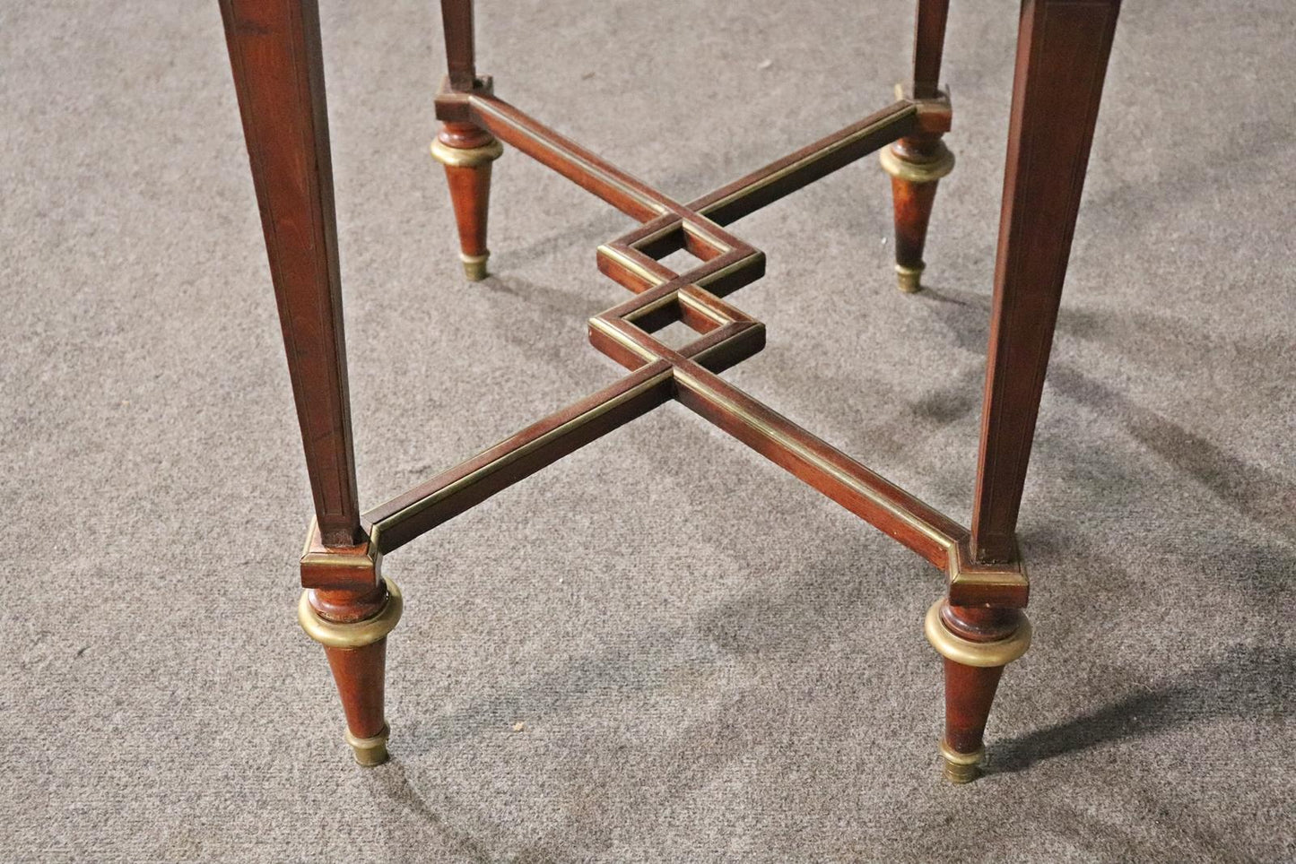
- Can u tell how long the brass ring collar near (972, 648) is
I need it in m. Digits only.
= 0.07
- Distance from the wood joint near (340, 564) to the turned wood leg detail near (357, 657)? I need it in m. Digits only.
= 0.07
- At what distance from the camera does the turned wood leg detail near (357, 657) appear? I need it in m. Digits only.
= 1.54
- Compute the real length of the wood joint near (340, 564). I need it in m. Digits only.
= 0.05
